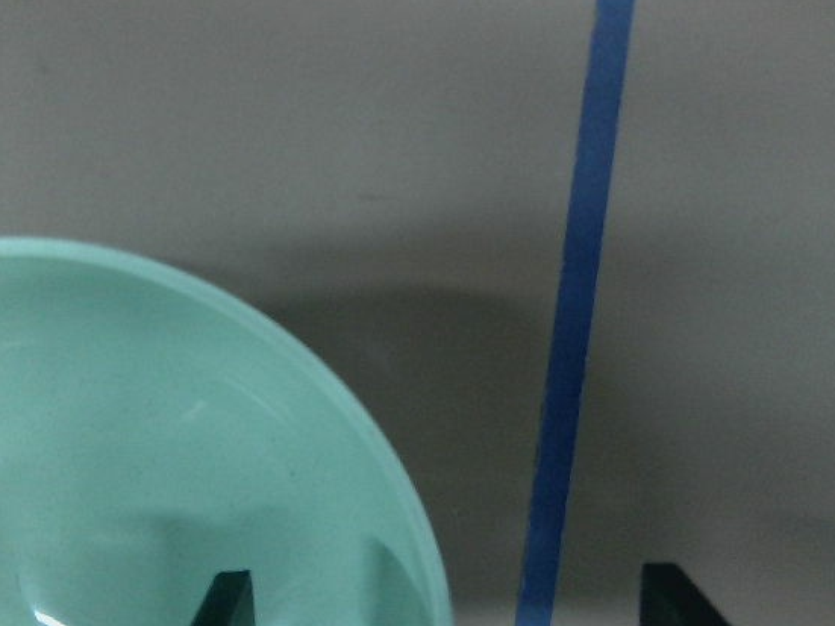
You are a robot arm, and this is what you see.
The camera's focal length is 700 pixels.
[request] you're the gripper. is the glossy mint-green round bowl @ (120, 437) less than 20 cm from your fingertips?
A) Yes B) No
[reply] A)
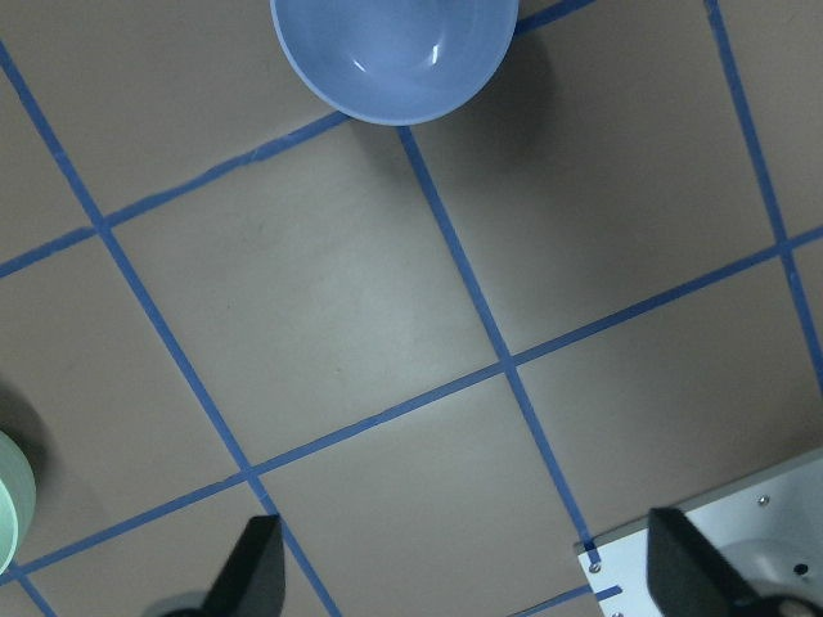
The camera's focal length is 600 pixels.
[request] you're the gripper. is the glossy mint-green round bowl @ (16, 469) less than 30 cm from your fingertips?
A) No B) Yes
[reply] A)
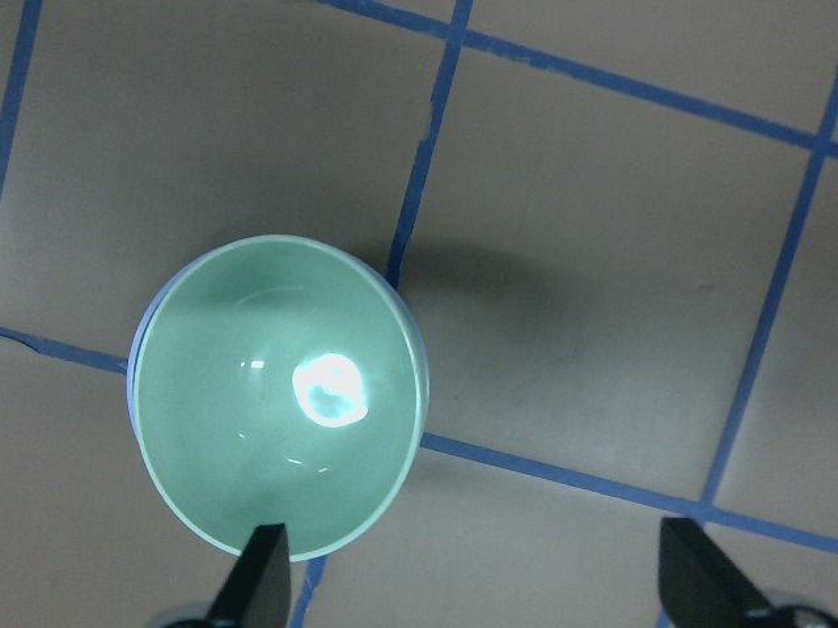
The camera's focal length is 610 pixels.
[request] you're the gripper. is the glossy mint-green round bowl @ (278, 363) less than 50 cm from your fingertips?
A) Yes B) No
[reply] A)
